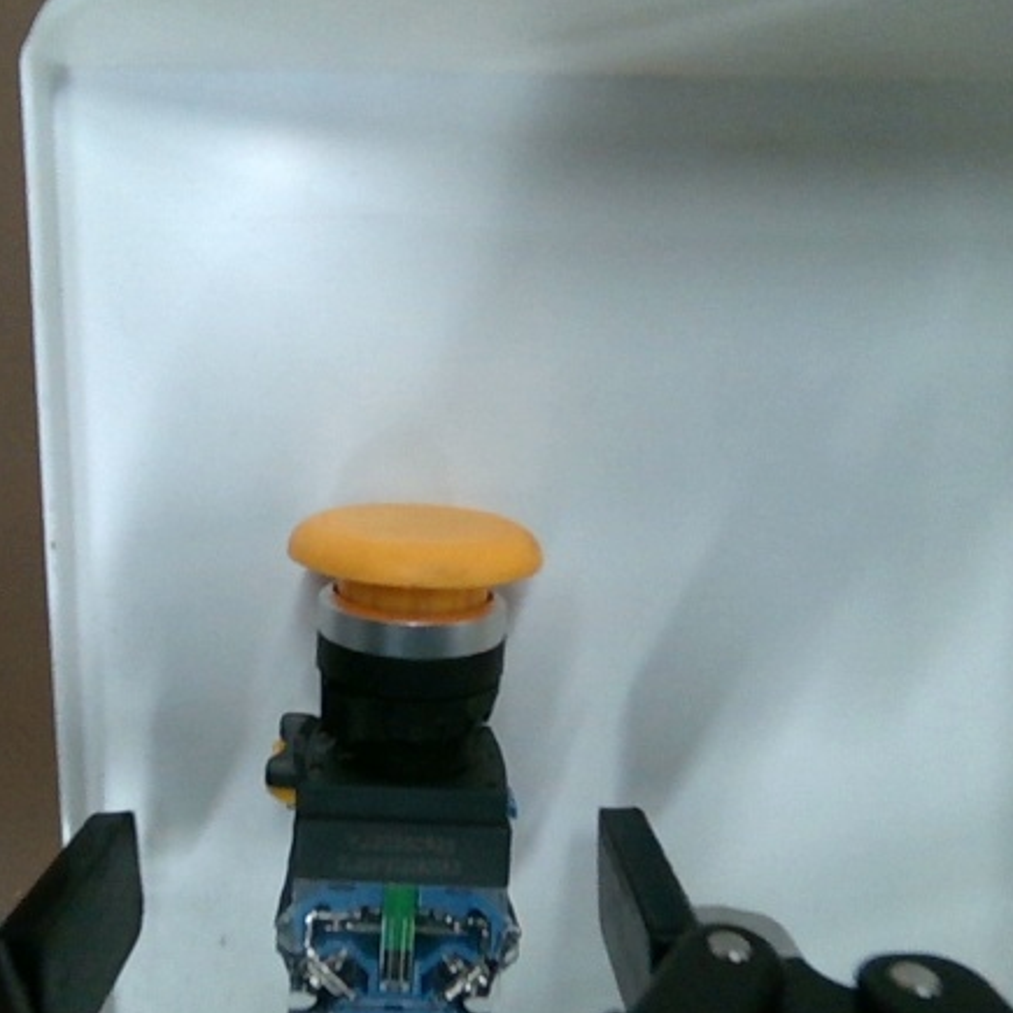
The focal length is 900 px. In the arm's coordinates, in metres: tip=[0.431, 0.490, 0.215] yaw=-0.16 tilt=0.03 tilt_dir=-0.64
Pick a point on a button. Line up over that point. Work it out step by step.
Button: at (401, 764)
Where the gripper would land: (367, 834)
Gap right in the image ≈ 0.006 m
Gap up in the image ≈ 0.016 m
Image right, in the arm's axes = (cos(yaw), sin(yaw)) = (cos(-0.16), sin(-0.16)) = (0.987, -0.159)
Image up, in the arm's axes = (-sin(yaw), cos(yaw)) = (0.159, 0.987)
Move = gap right × image right + gap up × image up = 0.006 × (0.987, -0.159) + 0.016 × (0.159, 0.987) = (0.008, 0.015) m
Goal = tip + move = (0.431, 0.490) + (0.008, 0.015) = (0.439, 0.505) m
Distance to move = √(0.008² + 0.015²) = 0.017 m
Lined up to begin with (within 0.02 m)? 0.017 < 0.02, so yes
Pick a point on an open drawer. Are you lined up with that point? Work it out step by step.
Open drawer: at (792, 294)
Where the gripper would land: (367, 834)
Gap right in the image ≈ 0.084 m
Gap up in the image ≈ 0.098 m
Image right, in the arm's axes = (cos(yaw), sin(yaw)) = (cos(-0.16), sin(-0.16)) = (0.987, -0.159)
Image up, in the arm's axes = (-sin(yaw), cos(yaw)) = (0.159, 0.987)
Move = gap right × image right + gap up × image up = 0.084 × (0.987, -0.159) + 0.098 × (0.159, 0.987) = (0.098, 0.083) m
Goal = tip + move = (0.431, 0.490) + (0.098, 0.083) = (0.529, 0.573) m
Distance to move = √(0.098² + 0.083²) = 0.128 m
Lined up (within 0.02 m)? 0.128 ≥ 0.02, so no
